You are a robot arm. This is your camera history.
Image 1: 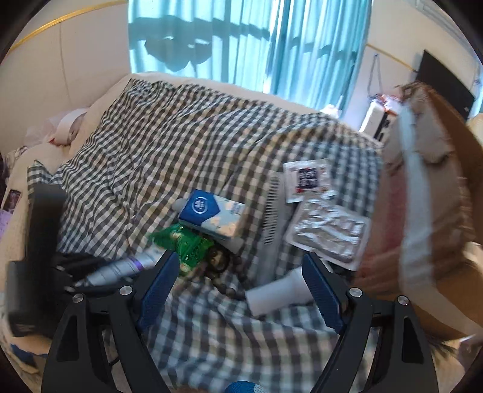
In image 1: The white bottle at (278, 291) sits 18.5cm from the camera.
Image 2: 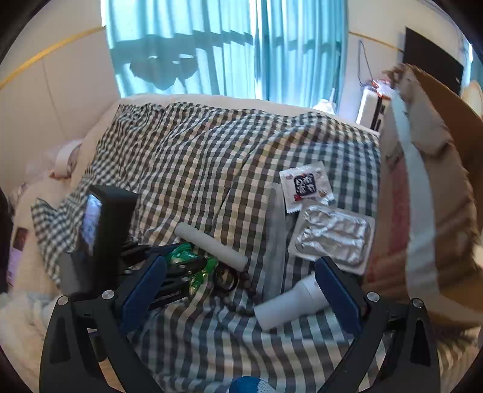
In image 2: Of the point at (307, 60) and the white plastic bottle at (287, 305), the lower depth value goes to the white plastic bottle at (287, 305).
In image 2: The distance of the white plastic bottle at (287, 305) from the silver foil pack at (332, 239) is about 8.9cm.
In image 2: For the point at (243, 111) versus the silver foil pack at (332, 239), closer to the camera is the silver foil pack at (332, 239).
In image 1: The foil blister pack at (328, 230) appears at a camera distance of 20.1cm.
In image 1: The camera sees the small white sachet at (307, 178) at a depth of 24.3cm.
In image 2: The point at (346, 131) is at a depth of 29.2cm.
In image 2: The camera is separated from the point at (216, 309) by 20.4cm.
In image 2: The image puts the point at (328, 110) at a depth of 126.2cm.
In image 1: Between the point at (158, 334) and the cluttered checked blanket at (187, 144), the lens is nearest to the point at (158, 334).
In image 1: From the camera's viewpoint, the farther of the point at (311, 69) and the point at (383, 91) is the point at (311, 69).
